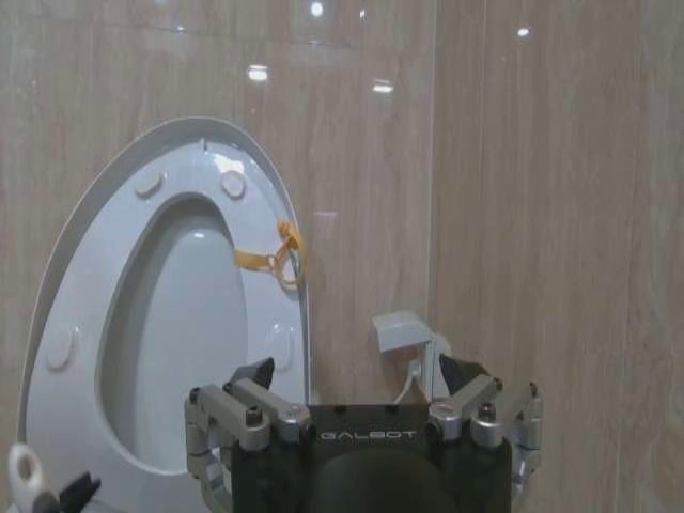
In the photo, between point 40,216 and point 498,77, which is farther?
point 40,216

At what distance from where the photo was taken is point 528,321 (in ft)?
1.46

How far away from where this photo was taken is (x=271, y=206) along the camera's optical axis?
538mm

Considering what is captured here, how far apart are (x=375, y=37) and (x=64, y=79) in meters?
0.72

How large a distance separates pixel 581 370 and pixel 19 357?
3.348ft

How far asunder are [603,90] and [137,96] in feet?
2.88

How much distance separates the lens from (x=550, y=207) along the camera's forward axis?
1.346 feet

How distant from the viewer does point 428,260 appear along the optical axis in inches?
33.67

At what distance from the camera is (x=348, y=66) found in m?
0.85

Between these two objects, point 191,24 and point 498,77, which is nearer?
point 498,77

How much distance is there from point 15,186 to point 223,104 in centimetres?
47.0

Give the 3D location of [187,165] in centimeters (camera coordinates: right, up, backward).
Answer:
(-25.6, 11.8, -55.2)

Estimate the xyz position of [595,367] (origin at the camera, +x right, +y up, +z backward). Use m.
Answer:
(0.245, -0.077, -0.333)

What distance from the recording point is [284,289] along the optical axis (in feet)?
1.66

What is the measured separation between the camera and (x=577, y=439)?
35.1cm

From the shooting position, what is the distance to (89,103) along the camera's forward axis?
77.1 centimetres

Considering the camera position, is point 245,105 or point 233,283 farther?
point 245,105

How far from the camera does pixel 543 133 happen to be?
0.43m

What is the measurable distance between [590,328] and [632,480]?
0.10 metres

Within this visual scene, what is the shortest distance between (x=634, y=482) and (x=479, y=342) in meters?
0.29

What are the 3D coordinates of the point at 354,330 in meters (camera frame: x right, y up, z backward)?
(0.020, -0.125, -0.841)
